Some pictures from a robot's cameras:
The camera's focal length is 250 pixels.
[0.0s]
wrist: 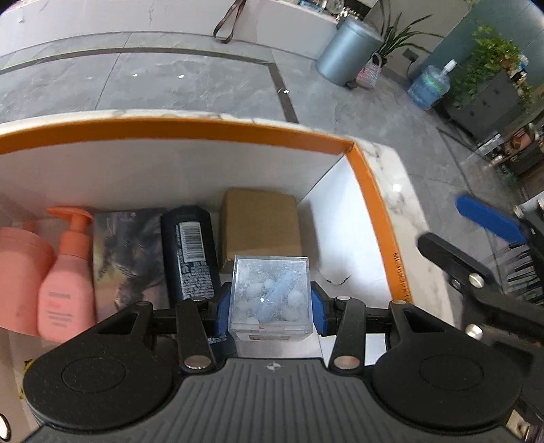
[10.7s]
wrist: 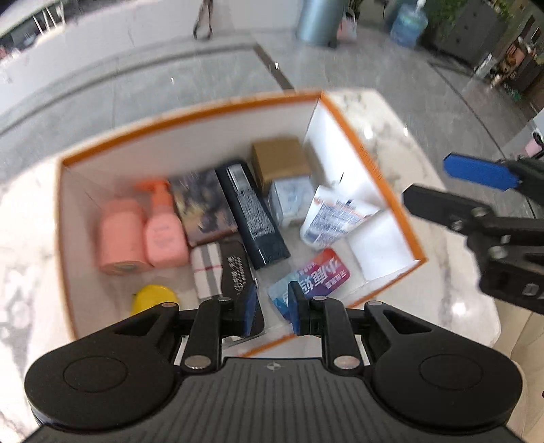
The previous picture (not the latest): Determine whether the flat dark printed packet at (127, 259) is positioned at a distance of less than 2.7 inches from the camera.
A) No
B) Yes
A
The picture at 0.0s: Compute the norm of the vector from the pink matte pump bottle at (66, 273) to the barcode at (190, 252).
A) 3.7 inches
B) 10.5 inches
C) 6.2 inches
A
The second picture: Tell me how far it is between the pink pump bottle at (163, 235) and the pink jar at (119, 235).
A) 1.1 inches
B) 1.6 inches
B
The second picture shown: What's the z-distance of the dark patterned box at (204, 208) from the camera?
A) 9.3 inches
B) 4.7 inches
A
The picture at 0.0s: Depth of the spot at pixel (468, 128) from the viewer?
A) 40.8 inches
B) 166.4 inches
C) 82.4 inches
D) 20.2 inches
C
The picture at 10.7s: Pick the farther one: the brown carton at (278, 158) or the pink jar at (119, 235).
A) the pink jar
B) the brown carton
B
